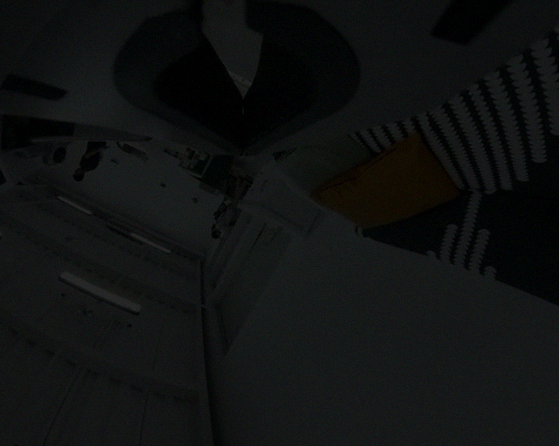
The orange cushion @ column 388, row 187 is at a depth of 0.71 metres.
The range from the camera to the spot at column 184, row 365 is 1.93 metres.
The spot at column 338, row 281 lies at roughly 1.23 metres from the camera.
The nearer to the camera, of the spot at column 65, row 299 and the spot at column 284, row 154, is the spot at column 284, row 154.
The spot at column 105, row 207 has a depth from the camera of 4.32 metres.
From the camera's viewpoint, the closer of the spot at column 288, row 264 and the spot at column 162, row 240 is the spot at column 288, row 264.
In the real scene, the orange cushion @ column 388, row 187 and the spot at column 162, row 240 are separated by 5.34 metres, point to point.
